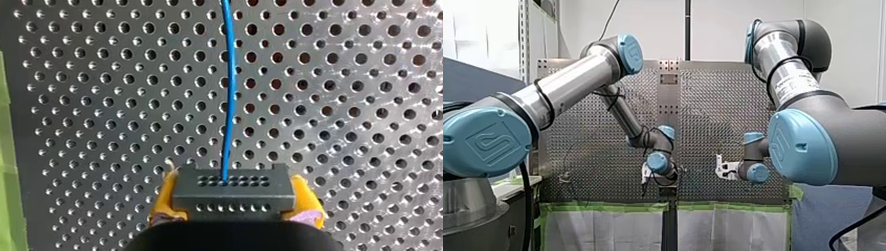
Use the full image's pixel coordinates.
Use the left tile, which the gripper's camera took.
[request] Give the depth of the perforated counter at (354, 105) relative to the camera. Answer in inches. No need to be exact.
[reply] 10
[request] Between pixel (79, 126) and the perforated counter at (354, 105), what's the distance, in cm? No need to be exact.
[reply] 23
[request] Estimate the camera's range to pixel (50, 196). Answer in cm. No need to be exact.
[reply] 33
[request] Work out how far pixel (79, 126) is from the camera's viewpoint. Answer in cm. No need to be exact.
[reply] 30
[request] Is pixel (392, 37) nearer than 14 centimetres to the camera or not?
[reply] Nope.
